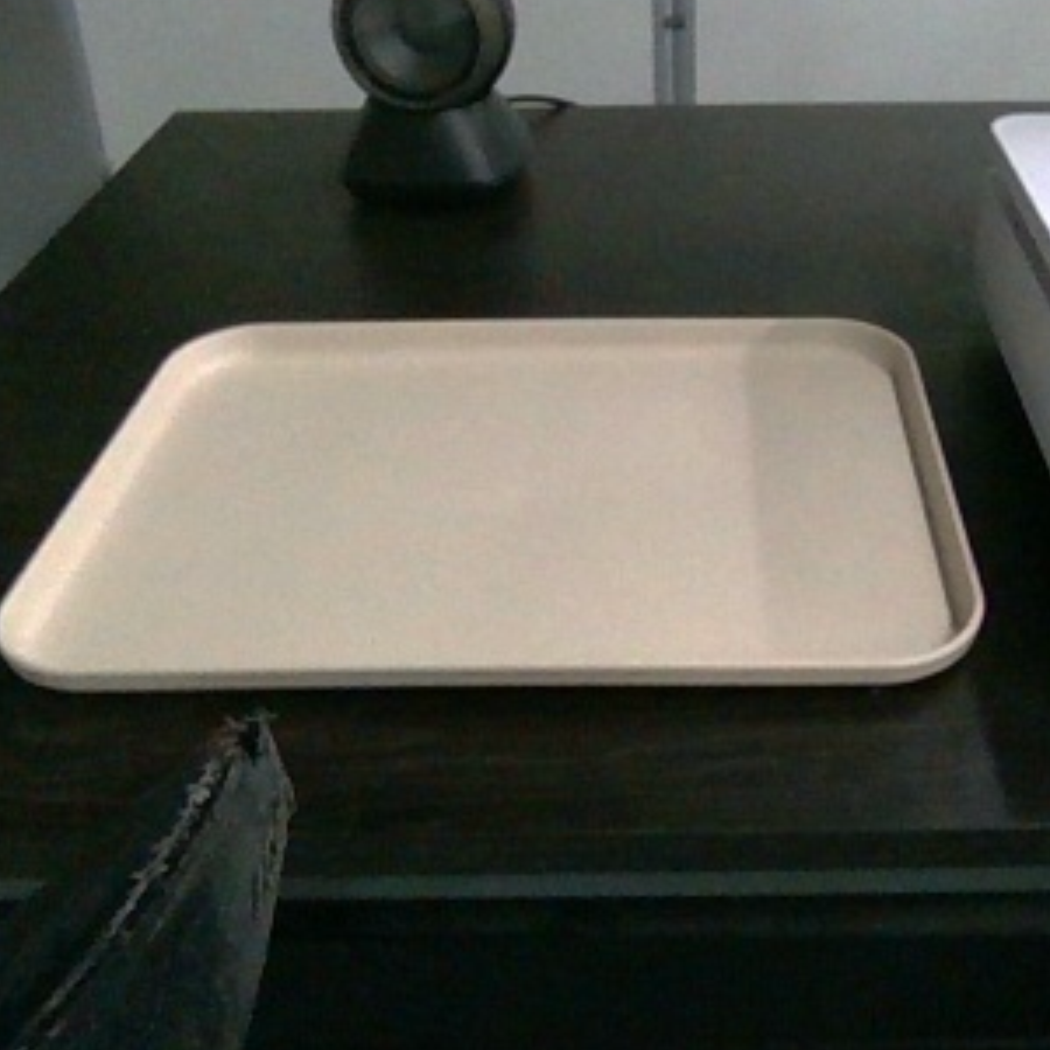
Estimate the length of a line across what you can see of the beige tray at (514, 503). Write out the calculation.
True span ≈ 30.0 cm
Endpoints: (67, 506), (952, 501)
Apparent span = √((952 − 67)² + (506 − 501)²) = 885 px
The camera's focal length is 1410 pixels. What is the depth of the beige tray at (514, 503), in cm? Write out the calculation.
Depth = focal length × true span ÷ apparent span = 1410 × 30.0 ÷ 885 = 47.8 cm
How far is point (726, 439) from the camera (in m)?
0.529
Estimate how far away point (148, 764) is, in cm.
39.3
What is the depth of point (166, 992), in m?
0.073
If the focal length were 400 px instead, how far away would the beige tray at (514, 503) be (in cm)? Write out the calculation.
Depth = focal length × true span ÷ apparent span = 400 × 30.0 ÷ 885 = 13.6 cm
